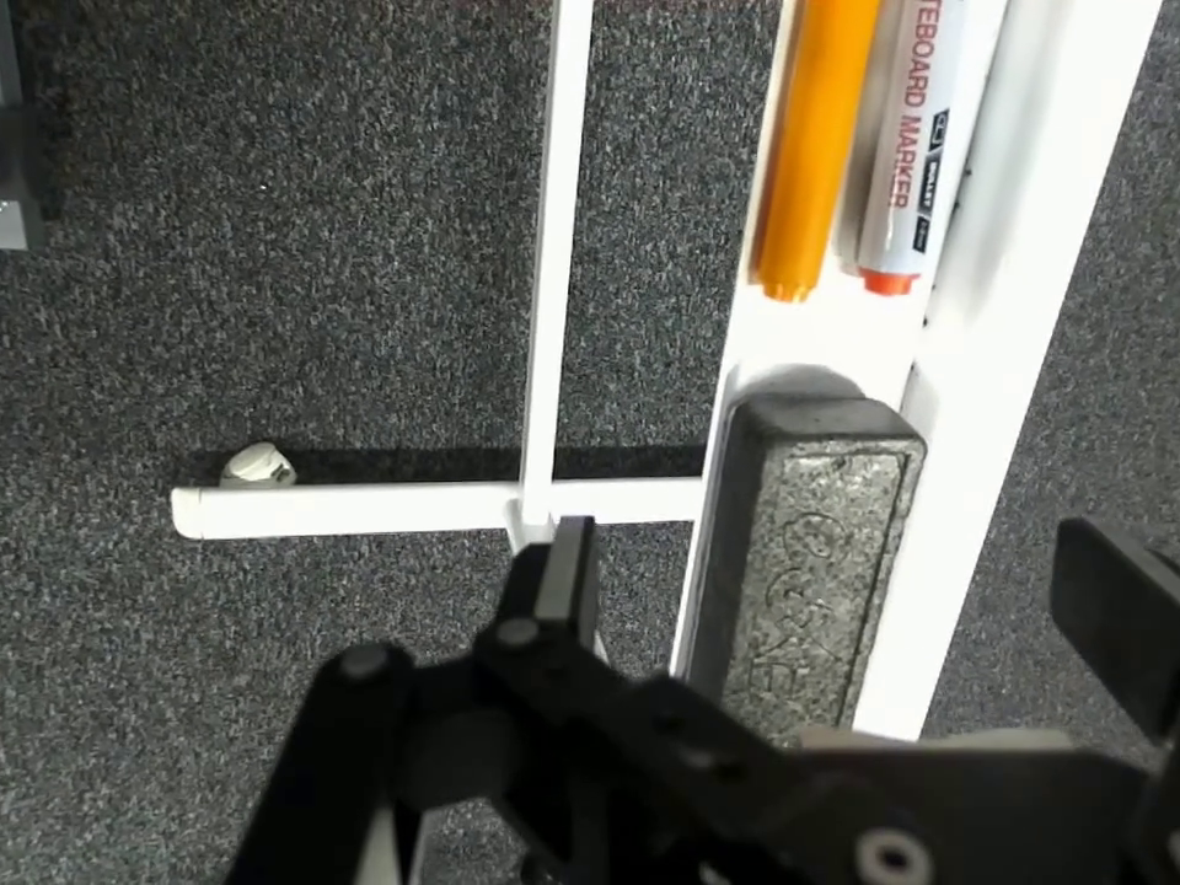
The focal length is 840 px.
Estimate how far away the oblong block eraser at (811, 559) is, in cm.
25.2
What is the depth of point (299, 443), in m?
1.002
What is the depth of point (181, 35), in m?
0.804
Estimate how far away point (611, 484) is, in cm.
104.9
